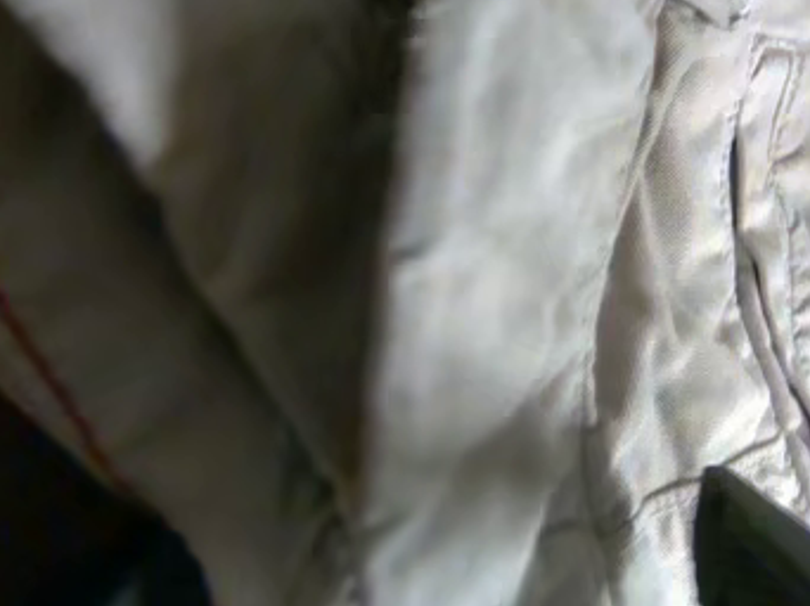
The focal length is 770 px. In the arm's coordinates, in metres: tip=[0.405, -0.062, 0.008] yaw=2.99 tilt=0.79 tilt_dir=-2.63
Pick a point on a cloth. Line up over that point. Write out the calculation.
Cloth: at (481, 200)
Going straight down, the gripper lands at: (455, 508)
Offset right in the image: about 0.000 m
Offset up in the image: about 0.038 m
Image right, in the arm's axes = (cos(yaw), sin(yaw)) = (cos(2.99), sin(2.99)) = (-0.989, 0.151)
Image up, in the arm's axes = (-sin(yaw), cos(yaw)) = (-0.151, -0.989)
Move = offset right * image right + offset up * image up = 0.000 * (-0.989, 0.151) + 0.038 * (-0.151, -0.989) = (-0.006, -0.038) m
Goal = tip + move = (0.405, -0.062) + (-0.006, -0.038) = (0.399, -0.100) m
Distance to move = sqrt((-0.006)^2 + (-0.038)^2) = 0.038 m
Already lined up (within 0.02 m)? 0.038 >= 0.02, so no
